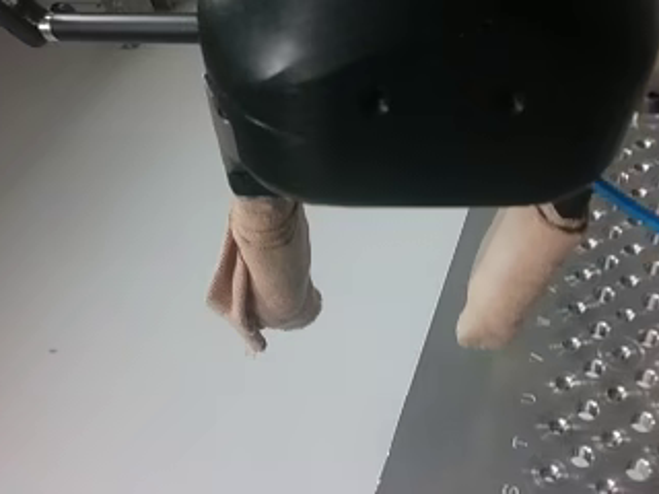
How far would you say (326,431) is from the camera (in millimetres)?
715

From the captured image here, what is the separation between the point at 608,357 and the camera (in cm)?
25.9

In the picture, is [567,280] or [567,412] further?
[567,280]

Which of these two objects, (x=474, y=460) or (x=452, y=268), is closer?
(x=474, y=460)

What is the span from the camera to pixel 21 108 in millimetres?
1452

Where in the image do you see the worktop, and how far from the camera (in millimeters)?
[614, 410], 242 millimeters

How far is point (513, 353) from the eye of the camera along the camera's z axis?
10.62 inches

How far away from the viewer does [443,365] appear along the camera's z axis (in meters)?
0.273

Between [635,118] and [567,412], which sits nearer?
[567,412]

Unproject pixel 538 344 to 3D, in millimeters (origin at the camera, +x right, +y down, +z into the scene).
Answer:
(92, 43, 270)

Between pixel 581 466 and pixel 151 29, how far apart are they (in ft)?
1.890

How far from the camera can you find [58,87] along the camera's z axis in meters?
1.477

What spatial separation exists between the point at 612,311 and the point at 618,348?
1.9 centimetres

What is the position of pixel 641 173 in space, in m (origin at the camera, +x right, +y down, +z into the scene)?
(0.165, -0.039, 0.326)

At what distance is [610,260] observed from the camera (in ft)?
0.966

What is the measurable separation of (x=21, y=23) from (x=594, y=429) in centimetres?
68.3

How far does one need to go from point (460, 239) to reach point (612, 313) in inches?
3.27

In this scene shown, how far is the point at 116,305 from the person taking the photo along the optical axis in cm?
93.3
